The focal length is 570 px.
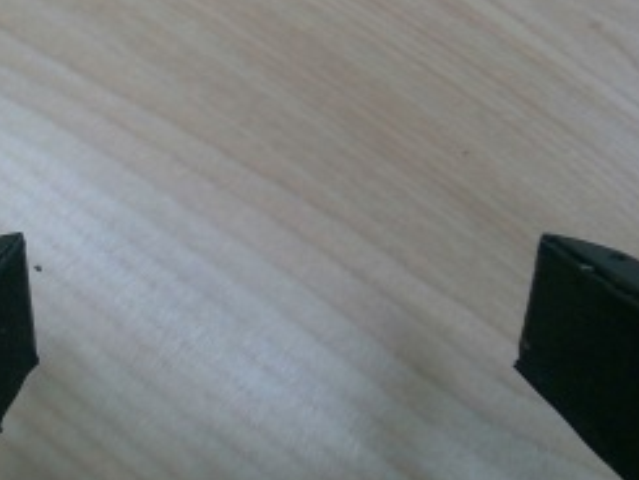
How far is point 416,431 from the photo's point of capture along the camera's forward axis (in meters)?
0.12

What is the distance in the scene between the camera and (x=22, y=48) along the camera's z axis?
0.13m

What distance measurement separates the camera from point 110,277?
0.385 feet

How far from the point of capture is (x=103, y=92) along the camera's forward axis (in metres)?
0.13

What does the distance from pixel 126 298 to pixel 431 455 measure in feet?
0.23

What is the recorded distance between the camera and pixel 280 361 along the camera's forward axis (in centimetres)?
12.0

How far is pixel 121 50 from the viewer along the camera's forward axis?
13.8 centimetres

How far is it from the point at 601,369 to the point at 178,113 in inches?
3.98

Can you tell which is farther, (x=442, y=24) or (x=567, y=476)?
(x=442, y=24)

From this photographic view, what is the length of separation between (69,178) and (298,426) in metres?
0.07

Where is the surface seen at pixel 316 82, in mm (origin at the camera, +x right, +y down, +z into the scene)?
(-1, -41, 147)

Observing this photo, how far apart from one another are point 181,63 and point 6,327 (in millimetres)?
88

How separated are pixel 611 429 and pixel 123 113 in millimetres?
113

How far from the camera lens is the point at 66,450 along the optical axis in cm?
10.4

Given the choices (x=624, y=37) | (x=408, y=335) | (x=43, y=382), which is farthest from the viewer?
(x=624, y=37)

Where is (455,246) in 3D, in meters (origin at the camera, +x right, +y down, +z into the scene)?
(0.031, 0.001, 0.139)

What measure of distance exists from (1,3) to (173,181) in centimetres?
6.9

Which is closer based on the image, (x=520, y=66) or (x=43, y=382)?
(x=43, y=382)

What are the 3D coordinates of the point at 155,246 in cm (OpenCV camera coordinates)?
(-3.7, 0.1, 12.2)

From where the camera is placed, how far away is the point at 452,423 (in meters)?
0.12

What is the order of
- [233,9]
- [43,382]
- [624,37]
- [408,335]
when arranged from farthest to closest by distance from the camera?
1. [624,37]
2. [233,9]
3. [408,335]
4. [43,382]

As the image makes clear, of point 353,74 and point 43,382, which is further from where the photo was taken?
point 353,74

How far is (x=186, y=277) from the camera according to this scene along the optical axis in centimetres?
12.1
